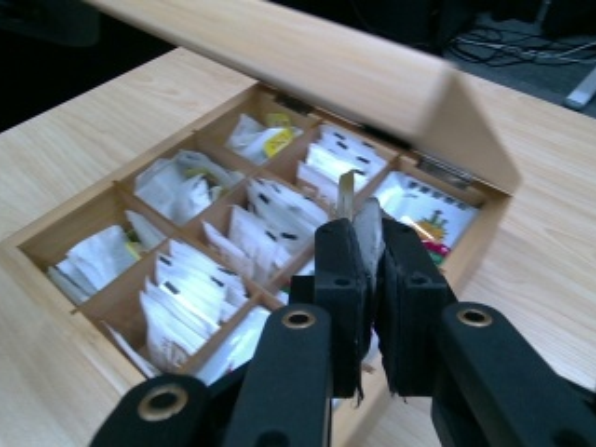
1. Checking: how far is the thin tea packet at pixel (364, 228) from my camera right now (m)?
About 0.104m from the camera.
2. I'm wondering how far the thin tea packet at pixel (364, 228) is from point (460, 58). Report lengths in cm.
~194.1cm
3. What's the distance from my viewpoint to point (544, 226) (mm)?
It's about 323mm away.
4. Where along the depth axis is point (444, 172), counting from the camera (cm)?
Estimated at 26.8cm.
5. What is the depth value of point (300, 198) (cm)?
Estimated at 25.7cm.
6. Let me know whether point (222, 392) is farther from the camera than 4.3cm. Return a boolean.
true
